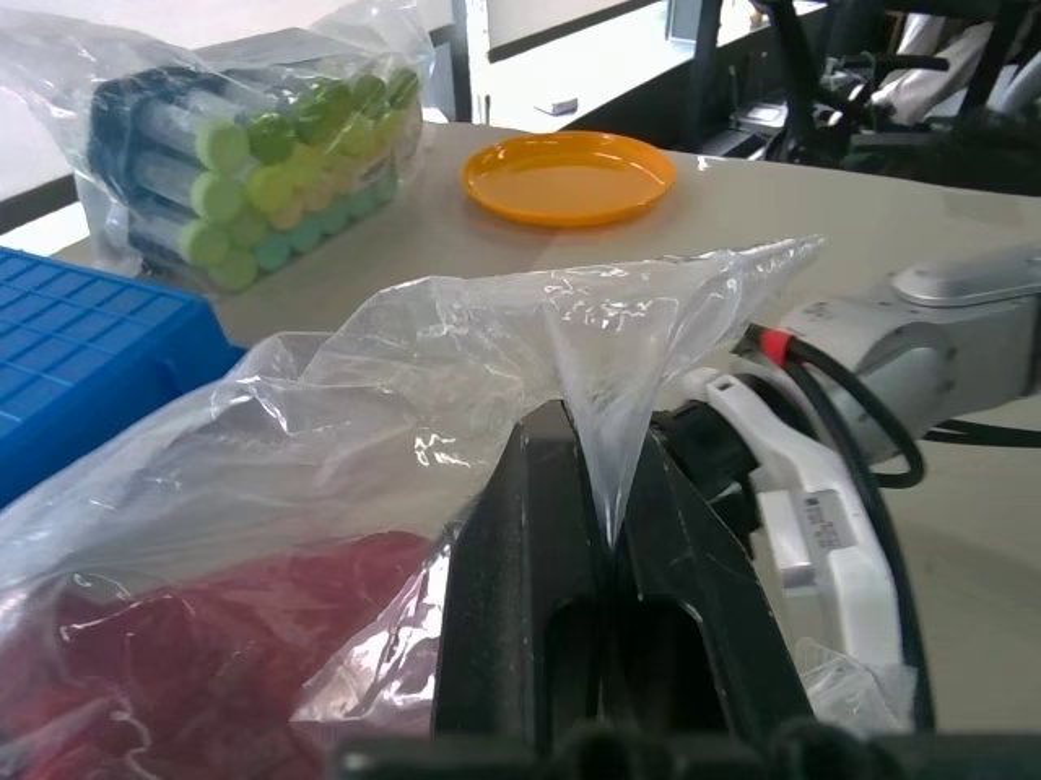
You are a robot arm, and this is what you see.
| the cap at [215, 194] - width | 36 millimeters |
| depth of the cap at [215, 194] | 440 millimeters |
